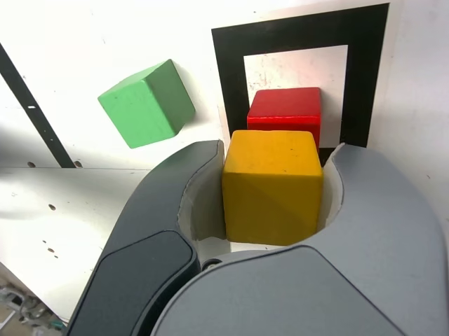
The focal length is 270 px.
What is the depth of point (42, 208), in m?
0.347
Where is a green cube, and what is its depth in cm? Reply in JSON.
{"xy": [149, 106], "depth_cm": 16.7}
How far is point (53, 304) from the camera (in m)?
0.573
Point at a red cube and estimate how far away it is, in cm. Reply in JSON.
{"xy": [283, 108], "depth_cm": 15.8}
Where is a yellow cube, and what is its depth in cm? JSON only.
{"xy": [271, 178], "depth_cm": 10.5}
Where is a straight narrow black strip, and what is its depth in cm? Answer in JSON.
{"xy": [11, 76], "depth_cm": 22.9}
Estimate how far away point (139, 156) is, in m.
0.250
